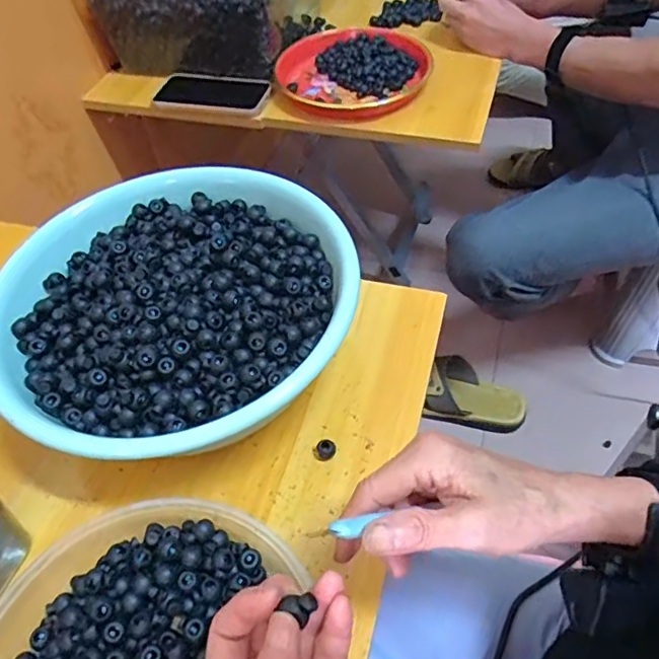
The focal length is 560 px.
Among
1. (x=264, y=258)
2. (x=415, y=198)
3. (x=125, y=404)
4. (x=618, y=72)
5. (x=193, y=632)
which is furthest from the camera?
(x=415, y=198)

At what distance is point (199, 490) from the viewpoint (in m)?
0.444

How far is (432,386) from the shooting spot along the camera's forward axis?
1.007 m

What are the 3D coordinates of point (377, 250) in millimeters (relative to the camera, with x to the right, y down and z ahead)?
(101, -165, 1181)

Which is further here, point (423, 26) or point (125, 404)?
point (423, 26)

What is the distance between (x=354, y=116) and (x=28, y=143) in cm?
45.0

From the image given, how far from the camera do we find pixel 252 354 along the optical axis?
0.433 m

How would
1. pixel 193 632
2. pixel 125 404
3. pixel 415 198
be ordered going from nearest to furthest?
1. pixel 193 632
2. pixel 125 404
3. pixel 415 198

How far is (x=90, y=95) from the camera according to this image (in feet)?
2.756

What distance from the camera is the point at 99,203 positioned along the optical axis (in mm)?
535

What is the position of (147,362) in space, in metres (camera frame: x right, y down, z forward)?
(-0.136, 0.025, 0.419)

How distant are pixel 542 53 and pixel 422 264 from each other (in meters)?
0.535

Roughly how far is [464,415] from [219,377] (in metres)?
0.690

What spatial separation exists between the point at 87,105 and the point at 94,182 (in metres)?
0.115

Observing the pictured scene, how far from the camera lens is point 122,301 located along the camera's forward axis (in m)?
0.449

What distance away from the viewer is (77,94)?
83.7 centimetres

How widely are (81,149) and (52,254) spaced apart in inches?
17.10

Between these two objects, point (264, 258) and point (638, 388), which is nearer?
point (264, 258)

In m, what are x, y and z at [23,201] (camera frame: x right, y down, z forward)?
(-0.424, -0.178, 0.778)

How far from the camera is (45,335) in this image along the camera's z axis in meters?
0.463

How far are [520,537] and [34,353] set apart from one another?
1.268 ft

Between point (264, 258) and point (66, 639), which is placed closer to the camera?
point (66, 639)

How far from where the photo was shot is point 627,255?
0.791 metres
